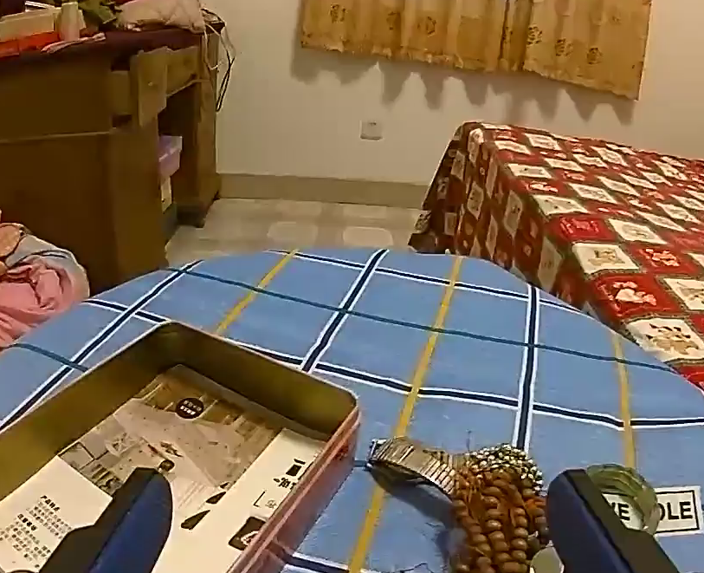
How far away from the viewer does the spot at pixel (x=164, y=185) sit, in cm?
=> Around 173.8 cm.
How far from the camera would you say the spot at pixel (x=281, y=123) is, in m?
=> I'd say 2.224 m.
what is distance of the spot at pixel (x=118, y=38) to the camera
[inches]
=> Close to 38.9 in.
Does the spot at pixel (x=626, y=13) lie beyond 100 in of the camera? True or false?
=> False.
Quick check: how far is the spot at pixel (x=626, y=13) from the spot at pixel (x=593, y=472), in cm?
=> It's about 230.4 cm.
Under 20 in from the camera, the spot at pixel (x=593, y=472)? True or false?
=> True.
